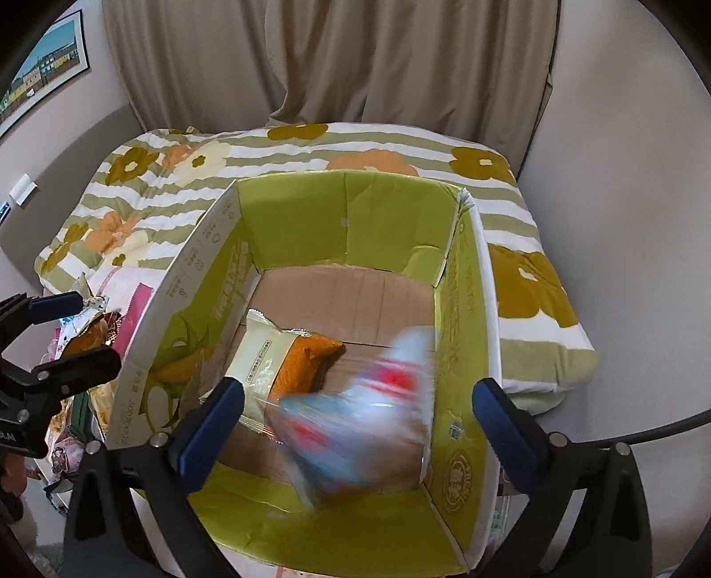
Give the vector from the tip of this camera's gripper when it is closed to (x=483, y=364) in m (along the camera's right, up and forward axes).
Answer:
(0.076, -0.001, 0.022)

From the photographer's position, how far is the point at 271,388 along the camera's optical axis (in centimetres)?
20.5

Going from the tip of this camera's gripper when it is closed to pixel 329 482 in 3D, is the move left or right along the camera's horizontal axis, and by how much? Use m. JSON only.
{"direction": "left", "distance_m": 0.023}

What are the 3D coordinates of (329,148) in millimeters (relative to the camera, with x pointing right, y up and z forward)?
(-102, 562, 877)

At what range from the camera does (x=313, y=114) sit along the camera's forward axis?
41.74 inches

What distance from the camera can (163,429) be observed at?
0.568 feet

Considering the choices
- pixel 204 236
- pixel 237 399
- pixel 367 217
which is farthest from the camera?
pixel 367 217

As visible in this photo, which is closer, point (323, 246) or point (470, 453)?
point (470, 453)

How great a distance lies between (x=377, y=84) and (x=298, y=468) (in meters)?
1.31

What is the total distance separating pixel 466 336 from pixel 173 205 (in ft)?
3.28

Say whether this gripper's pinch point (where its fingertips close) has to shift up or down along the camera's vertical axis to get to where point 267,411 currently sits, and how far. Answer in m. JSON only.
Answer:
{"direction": "down", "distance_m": 0.049}

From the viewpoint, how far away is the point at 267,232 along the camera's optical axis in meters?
0.30

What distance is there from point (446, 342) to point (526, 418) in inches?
6.79

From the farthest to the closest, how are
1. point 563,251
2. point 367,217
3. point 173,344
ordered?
1. point 563,251
2. point 367,217
3. point 173,344

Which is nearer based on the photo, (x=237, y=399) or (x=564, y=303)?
(x=237, y=399)

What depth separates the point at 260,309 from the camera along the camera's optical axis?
0.30 metres

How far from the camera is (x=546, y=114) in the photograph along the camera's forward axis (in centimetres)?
70.6

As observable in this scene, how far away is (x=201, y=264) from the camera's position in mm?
230

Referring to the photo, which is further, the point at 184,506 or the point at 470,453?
the point at 470,453

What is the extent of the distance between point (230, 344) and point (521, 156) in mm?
1339

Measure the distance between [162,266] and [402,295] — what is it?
2.063 ft

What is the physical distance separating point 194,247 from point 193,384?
0.13m

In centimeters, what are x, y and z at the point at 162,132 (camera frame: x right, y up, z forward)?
(-108.8, 95.4, 100.5)

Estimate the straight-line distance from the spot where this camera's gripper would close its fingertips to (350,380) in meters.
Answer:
0.14

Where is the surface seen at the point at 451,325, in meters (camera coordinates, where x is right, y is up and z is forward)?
(0.086, -0.021, 0.238)

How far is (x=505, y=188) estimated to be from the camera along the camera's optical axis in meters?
0.74

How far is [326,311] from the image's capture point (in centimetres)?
30.2
